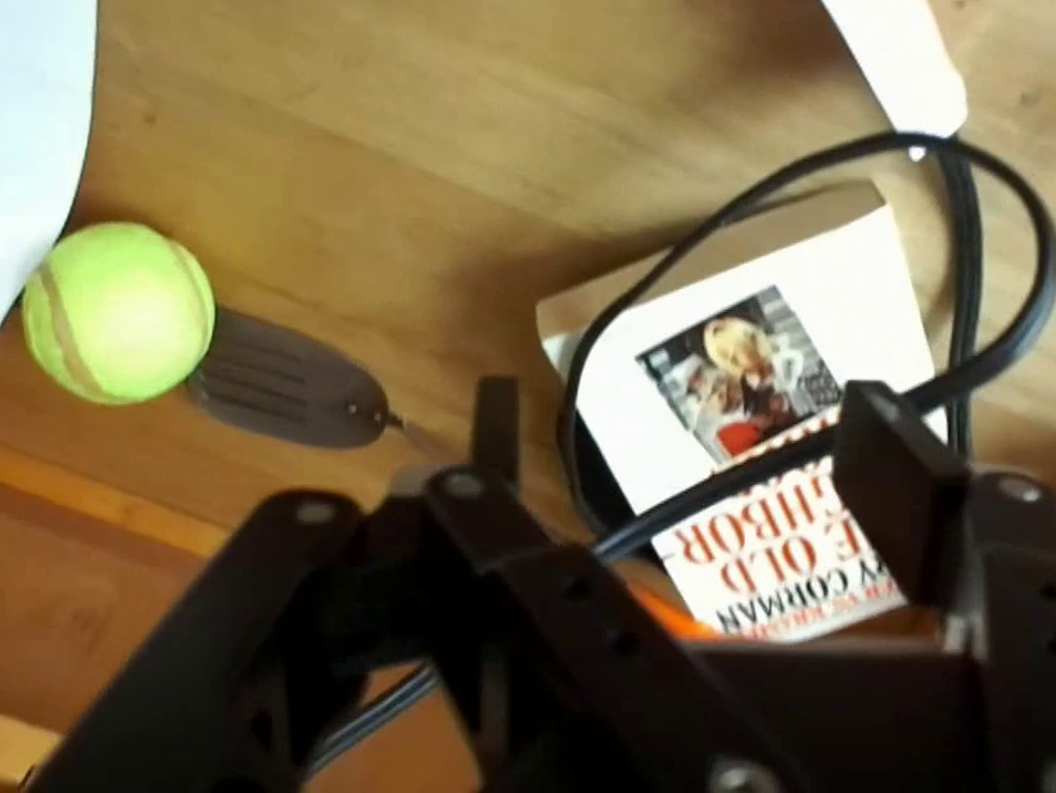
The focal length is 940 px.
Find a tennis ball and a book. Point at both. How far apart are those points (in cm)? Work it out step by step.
Tennis ball: at (118, 293), depth ≈ 30.5 cm
Book: at (781, 315), depth ≈ 26.8 cm
Offset in the image plane ≈ 20.3 cm
Depth offset = 30.5 - 26.8 = 3.7 cm
Total distance = sqrt(offset in the image plane^2 + depth offset^2) = sqrt(20.3^2 + 3.7^2) = 20.6 cm
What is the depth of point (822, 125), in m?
0.257
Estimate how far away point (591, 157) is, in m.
0.283
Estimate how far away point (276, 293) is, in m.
0.360
